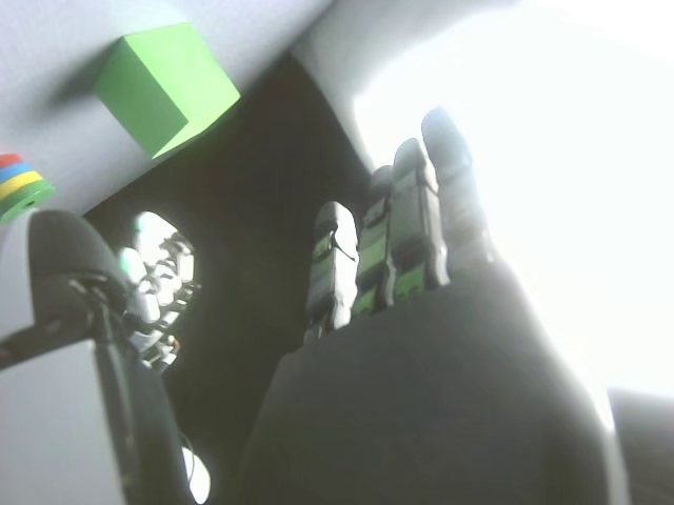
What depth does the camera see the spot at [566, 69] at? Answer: 366 mm
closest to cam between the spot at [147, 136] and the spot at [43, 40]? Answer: the spot at [43, 40]
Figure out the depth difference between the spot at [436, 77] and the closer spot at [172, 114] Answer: 219 mm
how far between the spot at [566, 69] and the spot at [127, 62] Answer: 404 mm
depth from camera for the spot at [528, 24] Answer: 358 mm
